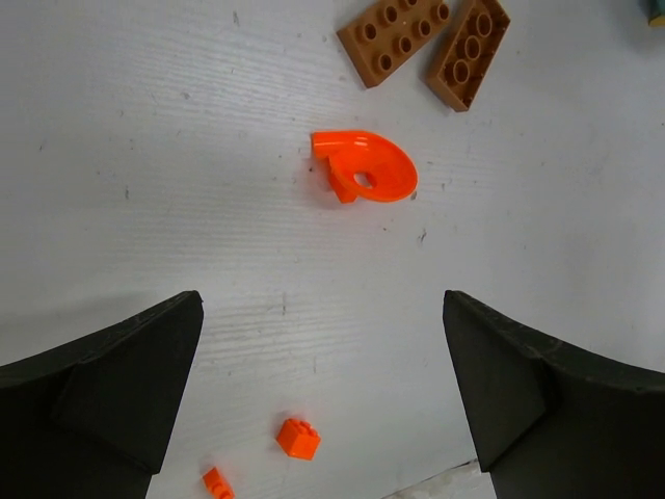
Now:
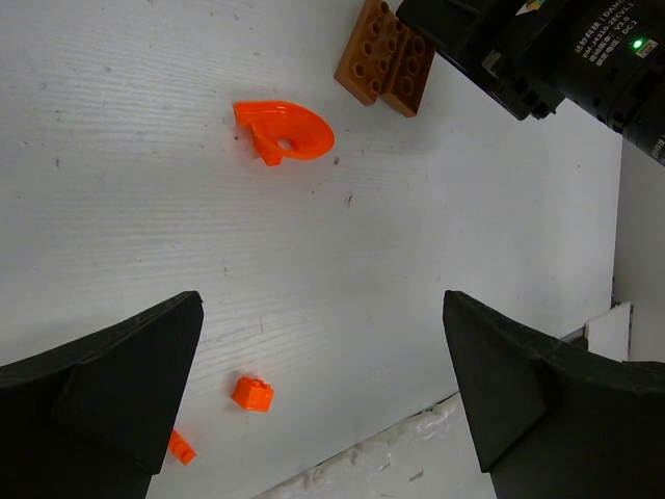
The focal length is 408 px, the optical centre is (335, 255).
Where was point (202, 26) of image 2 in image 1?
[287, 48]
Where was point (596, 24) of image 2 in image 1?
out of view
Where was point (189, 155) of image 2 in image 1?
[260, 187]
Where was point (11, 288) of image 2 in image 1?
[71, 320]
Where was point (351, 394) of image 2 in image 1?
[398, 441]
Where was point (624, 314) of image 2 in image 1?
out of view
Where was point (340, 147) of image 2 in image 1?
[420, 183]
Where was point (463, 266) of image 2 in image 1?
[535, 312]
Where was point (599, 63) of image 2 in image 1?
moved
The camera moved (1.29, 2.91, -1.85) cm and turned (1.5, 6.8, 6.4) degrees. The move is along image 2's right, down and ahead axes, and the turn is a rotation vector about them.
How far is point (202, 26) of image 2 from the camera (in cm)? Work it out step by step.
Same point in image 1: (287, 48)
Lens distortion: small
Without the rotation = (287, 48) rotated by (-1.5, -6.8, -6.4) degrees = (215, 66)
Parallax in y = 66 - 26 = 40 px
Pixels from centre = 66 - 255 = -189 px
Depth = (focal length * move down - pixels from centre * move ahead) / parallax = (408 * 2.91 - (-189) * (-1.85)) / 40 = (1187.28 - 349.65) / 40 = 837.63 / 40 = 20.9 cm
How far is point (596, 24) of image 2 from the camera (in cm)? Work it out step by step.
Same point in image 1: out of view, so can't triangulate
Depth by eye: about 18.9 cm
